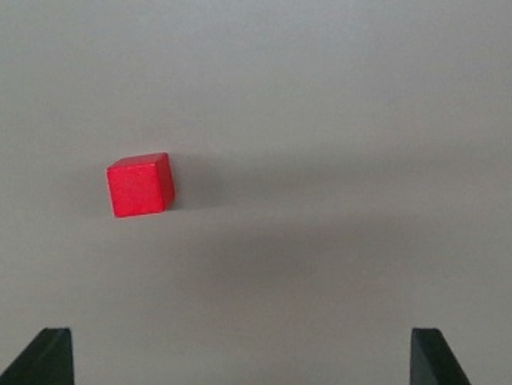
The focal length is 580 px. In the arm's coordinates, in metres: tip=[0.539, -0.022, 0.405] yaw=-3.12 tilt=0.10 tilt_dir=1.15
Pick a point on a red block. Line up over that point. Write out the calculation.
Red block: at (138, 178)
Spot straight below the gripper: (287, 115)
Gap right in the picture: about -0.134 m
Gap up in the picture: about -0.047 m
Picture right, in the arm's axes = (cos(yaw), sin(yaw)) = (cos(-3.12), sin(-3.12)) = (-1.000, -0.022)
Picture up, in the arm's axes = (-sin(yaw), cos(yaw)) = (0.022, -1.000)
Move = gap right * picture right + gap up * picture up = -0.134 * (-1.000, -0.022) + (-0.047) * (0.022, -1.000) = (0.133, 0.050) m
Goal = tip + move = (0.539, -0.022) + (0.133, 0.050) = (0.672, 0.028) m
Distance to move = sqrt(0.133^2 + 0.050^2) = 0.142 m
Already lined up (within 0.02 m)? 0.142 >= 0.02, so no
